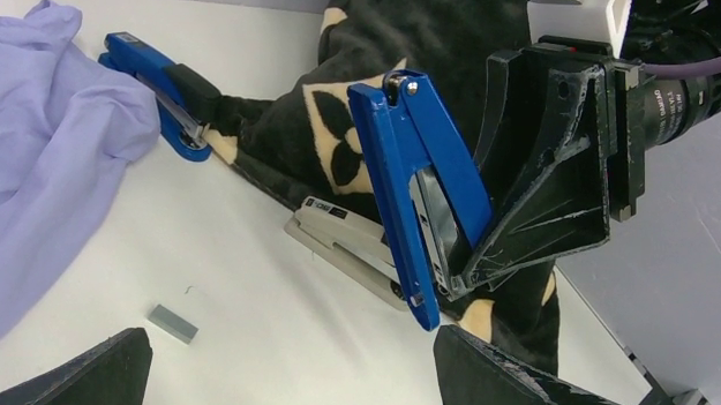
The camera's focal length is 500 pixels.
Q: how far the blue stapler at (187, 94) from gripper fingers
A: 0.365 meters.
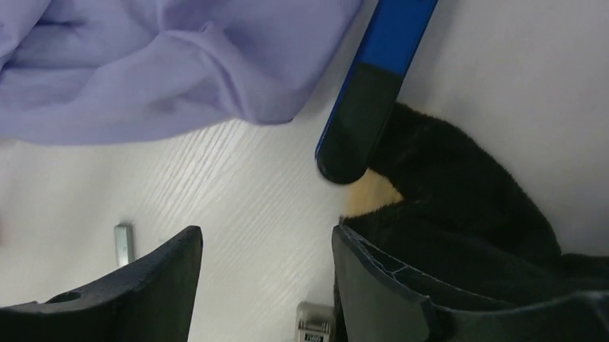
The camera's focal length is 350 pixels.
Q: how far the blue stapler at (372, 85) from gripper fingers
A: 0.093 meters.
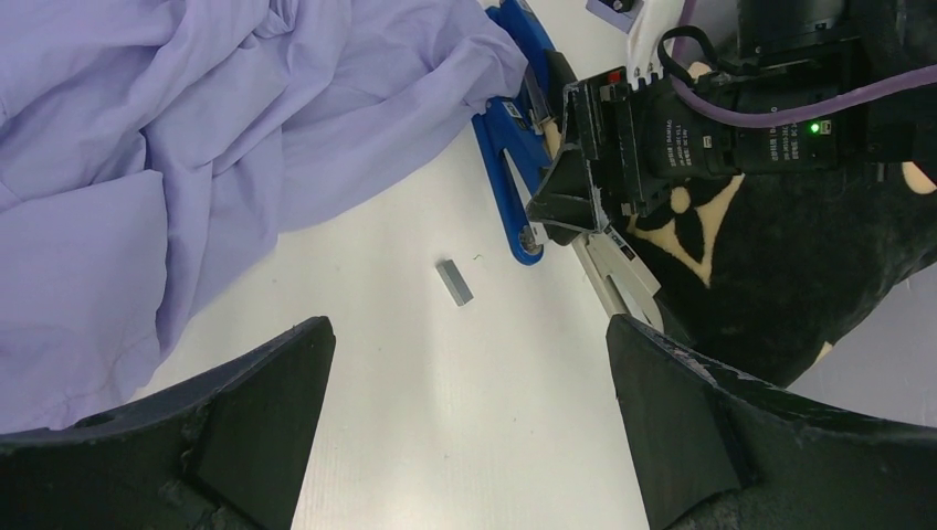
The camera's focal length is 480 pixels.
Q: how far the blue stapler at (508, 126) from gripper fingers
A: 0.305 meters.
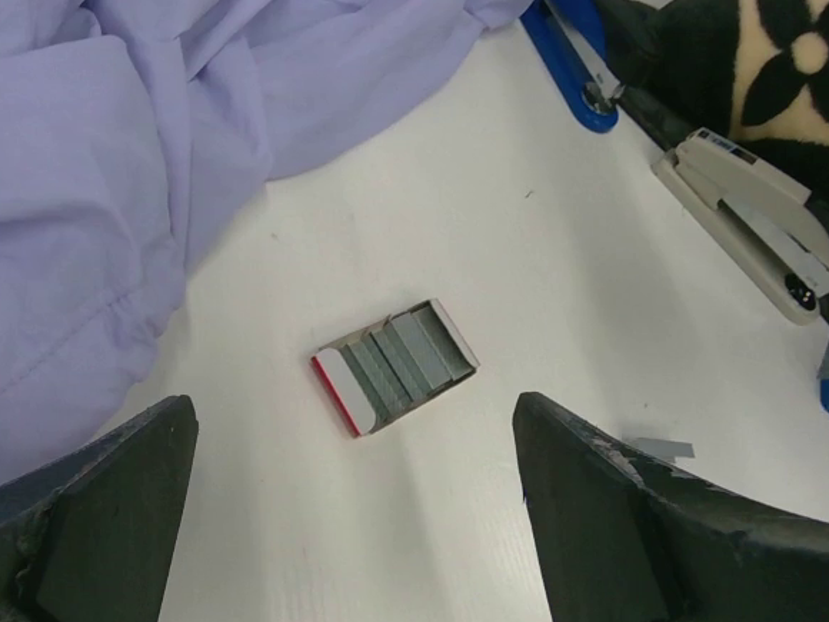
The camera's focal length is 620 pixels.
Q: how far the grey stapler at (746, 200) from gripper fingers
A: 0.378 meters.
